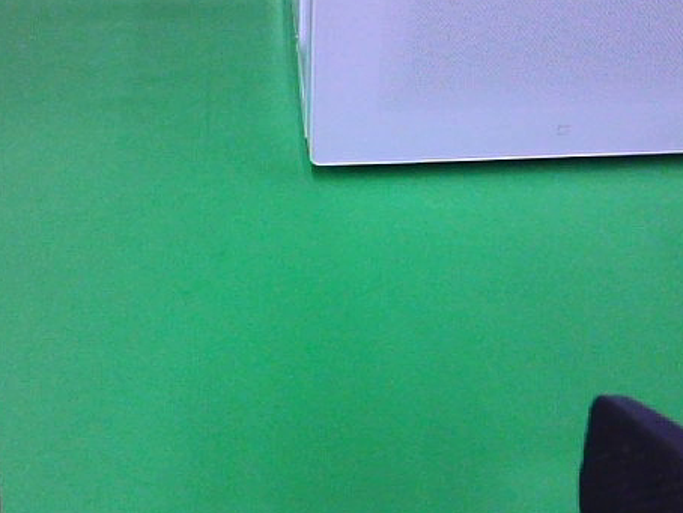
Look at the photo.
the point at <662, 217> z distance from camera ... 51.2 centimeters
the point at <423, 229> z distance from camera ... 50.0 centimeters
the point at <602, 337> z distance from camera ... 44.1 centimeters
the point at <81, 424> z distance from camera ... 39.2 centimeters
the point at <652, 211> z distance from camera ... 51.5 centimeters
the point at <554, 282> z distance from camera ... 47.0 centimeters
